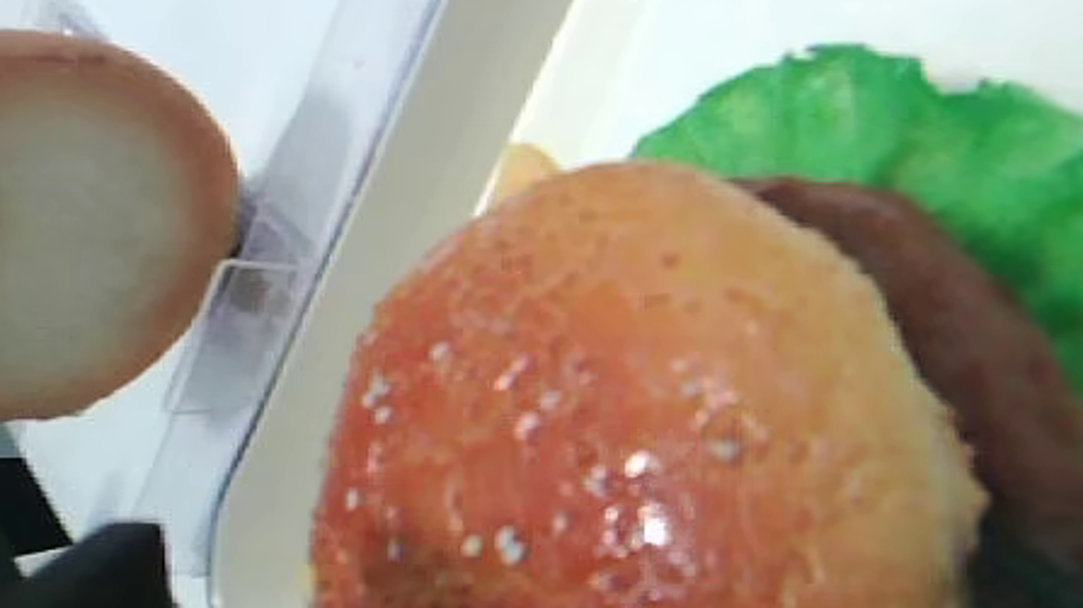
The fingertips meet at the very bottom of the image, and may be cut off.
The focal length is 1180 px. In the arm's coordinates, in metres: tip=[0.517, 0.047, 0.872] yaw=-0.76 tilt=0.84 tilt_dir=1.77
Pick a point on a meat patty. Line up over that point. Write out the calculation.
Meat patty: pixel (972, 342)
Spot straight below the gripper: (542, 595)
Offset right in the picture ≈ 0.030 m
Offset up in the picture ≈ 0.027 m
Picture right, in the arm's axes = (cos(yaw), sin(yaw)) = (cos(-0.76), sin(-0.76)) = (0.725, -0.689)
Picture up, in the arm's axes = (-sin(yaw), cos(yaw)) = (0.689, 0.725)
Move = offset right × picture right + offset up × picture up = 0.030 × (0.725, -0.689) + 0.027 × (0.689, 0.725) = (0.040, -0.001) m
New position = tip + move = (0.517, 0.047) + (0.040, -0.001) = (0.557, 0.046) m
Length of the move = √(0.040² + (-0.001)²) = 0.040 m
Lined up before moving (within 0.02 m)? 0.040 ≥ 0.02, so no
